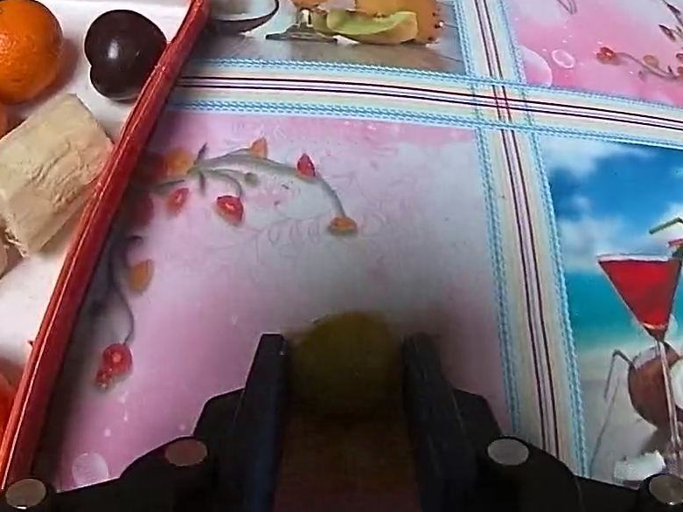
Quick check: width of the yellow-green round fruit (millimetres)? 23
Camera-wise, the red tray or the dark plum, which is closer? red tray
